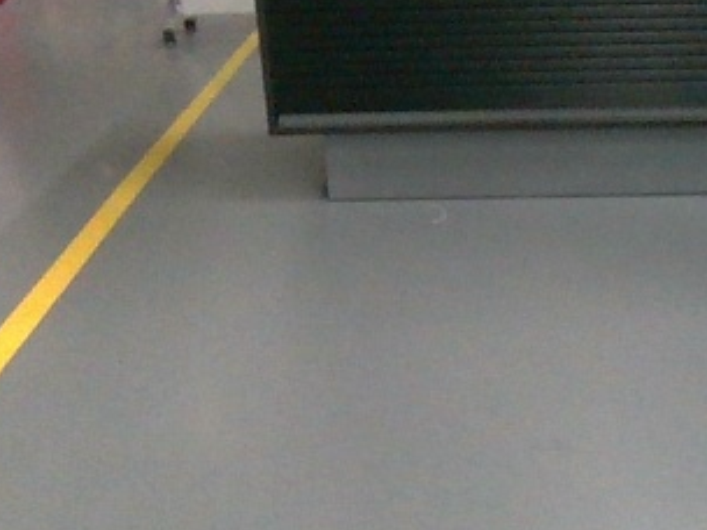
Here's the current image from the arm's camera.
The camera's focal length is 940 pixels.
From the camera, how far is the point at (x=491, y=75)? 1715 millimetres
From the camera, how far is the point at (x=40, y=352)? 1394 millimetres
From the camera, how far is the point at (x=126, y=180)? 2084 millimetres
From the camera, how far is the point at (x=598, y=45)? 1681 millimetres
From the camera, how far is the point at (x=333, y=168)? 1861 millimetres
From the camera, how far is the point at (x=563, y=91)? 1716 millimetres
